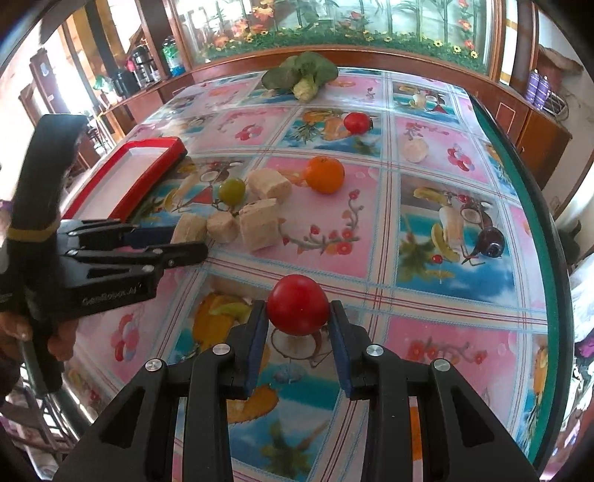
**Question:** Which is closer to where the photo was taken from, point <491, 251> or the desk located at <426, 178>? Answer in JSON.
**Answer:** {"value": "point <491, 251>"}

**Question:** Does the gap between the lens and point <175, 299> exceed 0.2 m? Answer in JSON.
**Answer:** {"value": false}

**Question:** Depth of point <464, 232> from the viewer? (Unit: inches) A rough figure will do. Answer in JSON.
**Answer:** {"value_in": 6}

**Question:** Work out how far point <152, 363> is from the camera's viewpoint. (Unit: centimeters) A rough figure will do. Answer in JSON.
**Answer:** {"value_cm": 6}

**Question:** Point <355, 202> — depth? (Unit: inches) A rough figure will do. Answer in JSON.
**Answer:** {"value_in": 8}

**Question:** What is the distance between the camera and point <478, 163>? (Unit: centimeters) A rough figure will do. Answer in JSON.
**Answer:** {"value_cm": 21}

